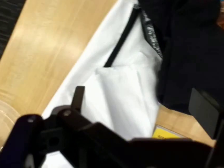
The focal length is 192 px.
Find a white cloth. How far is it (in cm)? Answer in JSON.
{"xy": [122, 91], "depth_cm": 36.4}
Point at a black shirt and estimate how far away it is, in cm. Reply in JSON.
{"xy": [200, 47], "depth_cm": 32.2}
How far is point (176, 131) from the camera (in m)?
0.399
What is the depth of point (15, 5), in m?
1.243
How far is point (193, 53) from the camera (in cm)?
32.5
